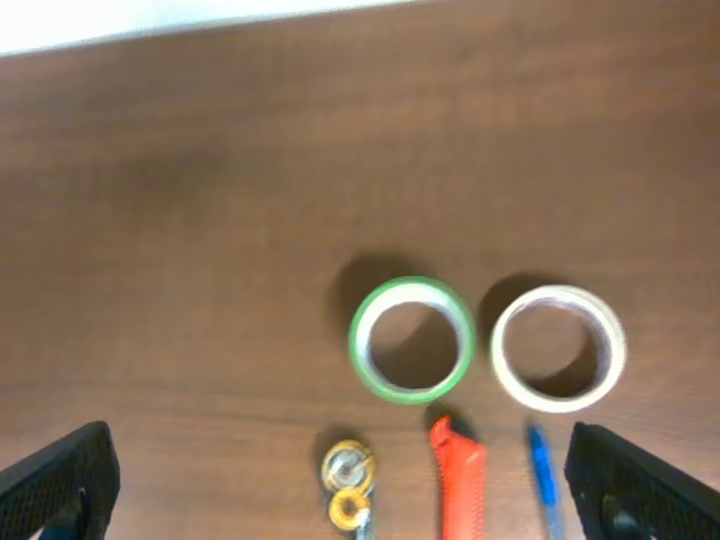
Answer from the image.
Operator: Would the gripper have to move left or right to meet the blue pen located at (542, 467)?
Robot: right
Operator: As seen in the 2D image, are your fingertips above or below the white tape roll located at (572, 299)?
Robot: below
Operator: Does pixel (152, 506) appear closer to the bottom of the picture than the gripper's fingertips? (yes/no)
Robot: yes
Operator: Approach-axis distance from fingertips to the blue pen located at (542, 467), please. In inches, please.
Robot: 7.6 in
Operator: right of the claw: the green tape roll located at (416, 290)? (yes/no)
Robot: yes
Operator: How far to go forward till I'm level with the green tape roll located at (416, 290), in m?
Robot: 0.256 m
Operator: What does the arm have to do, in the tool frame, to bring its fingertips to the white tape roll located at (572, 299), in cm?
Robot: right by 16.9 cm / down by 10.2 cm / forward by 25.4 cm
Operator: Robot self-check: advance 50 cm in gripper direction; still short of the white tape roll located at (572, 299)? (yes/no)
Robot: no
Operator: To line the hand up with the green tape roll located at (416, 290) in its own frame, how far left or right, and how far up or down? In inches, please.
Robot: right by 2.0 in / down by 3.8 in
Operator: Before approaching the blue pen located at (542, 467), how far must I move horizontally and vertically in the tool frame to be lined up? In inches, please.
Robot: right by 5.6 in / down by 8.3 in
